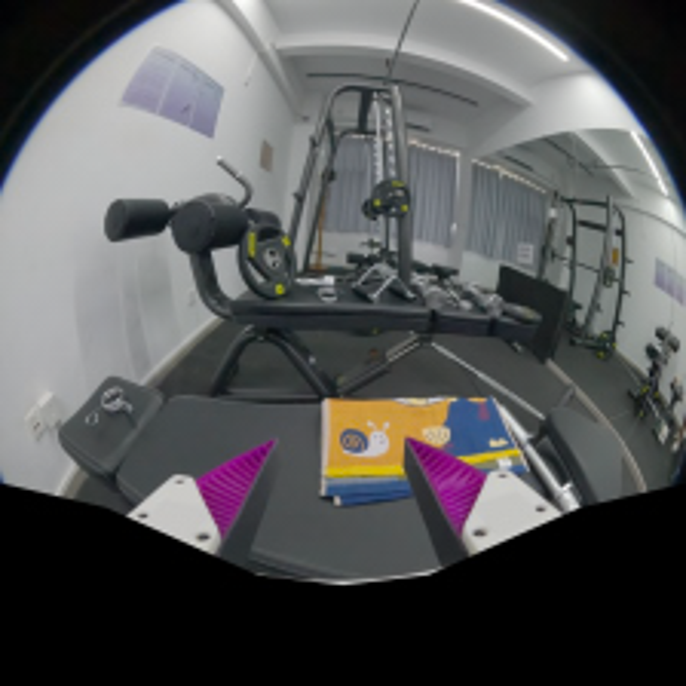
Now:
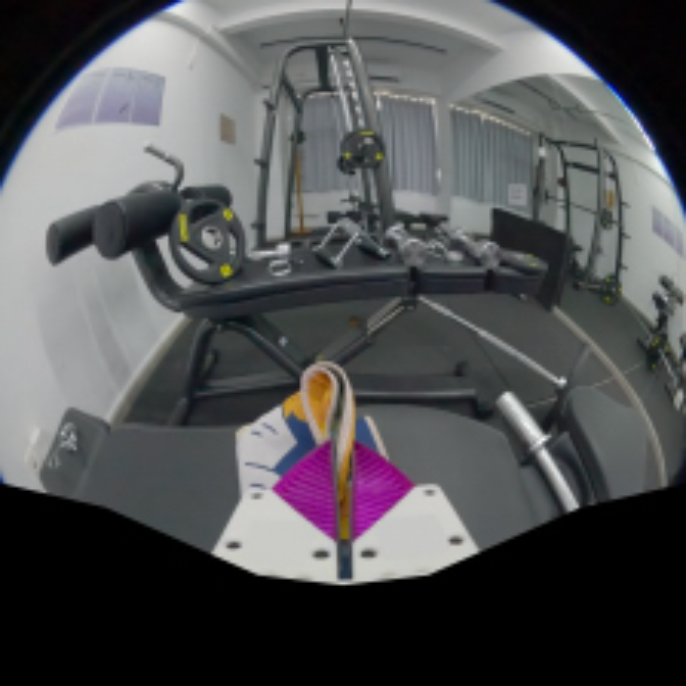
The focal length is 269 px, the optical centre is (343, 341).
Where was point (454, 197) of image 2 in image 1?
[466, 252]
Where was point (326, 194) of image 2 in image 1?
[345, 235]
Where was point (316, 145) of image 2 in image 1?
[344, 186]
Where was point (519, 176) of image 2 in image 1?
[529, 234]
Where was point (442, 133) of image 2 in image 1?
[462, 187]
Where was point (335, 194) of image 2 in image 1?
[354, 236]
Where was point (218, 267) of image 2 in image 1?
[274, 285]
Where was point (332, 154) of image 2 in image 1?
[357, 197]
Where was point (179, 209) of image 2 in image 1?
[248, 227]
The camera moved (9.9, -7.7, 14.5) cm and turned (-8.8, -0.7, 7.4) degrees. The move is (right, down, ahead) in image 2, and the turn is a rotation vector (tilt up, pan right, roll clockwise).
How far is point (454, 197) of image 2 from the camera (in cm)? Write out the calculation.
In image 1: (466, 252)
Lens distortion: too large to triangulate
Depth ≈ 397.4 cm
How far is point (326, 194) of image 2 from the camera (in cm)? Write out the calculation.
In image 1: (345, 235)
Lens distortion: too large to triangulate
Depth ≈ 386.8 cm
